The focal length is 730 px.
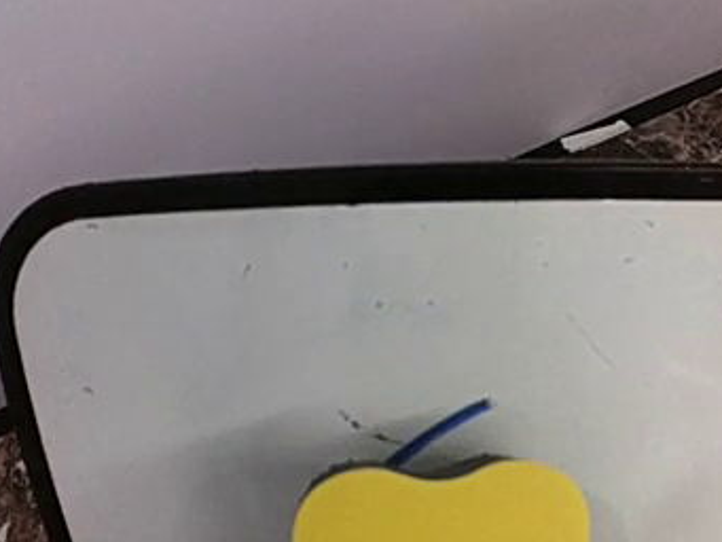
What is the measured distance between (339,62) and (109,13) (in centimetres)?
13.9

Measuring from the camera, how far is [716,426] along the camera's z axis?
0.109m

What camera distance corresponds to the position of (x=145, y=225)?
0.113m

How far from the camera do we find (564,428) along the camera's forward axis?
0.112m

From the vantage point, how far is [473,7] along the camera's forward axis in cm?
42.8

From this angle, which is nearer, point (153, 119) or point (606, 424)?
point (606, 424)

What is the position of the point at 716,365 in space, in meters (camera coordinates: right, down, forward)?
(0.057, 0.015, 0.107)

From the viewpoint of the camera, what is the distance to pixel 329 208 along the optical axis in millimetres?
109

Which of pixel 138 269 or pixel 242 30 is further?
pixel 242 30

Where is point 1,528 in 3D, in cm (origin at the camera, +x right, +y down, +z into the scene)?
(-20.2, 13.8, 35.3)

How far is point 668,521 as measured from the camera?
4.47 inches

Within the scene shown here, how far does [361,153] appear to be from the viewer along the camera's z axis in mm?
458

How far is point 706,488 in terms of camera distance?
0.111 metres

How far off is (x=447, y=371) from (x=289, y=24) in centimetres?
30.6

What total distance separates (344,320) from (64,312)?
0.048 meters

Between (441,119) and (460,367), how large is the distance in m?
0.382

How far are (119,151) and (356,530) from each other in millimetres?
327

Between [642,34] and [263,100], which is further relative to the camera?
[642,34]

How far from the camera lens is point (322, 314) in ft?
0.370

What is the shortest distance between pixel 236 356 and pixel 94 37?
0.873 ft

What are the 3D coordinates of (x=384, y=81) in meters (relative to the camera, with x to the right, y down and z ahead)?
(0.013, -0.115, 0.432)

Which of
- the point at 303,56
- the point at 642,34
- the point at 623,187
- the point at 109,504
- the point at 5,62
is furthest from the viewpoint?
the point at 642,34

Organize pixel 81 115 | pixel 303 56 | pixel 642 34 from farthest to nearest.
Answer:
pixel 642 34 → pixel 303 56 → pixel 81 115
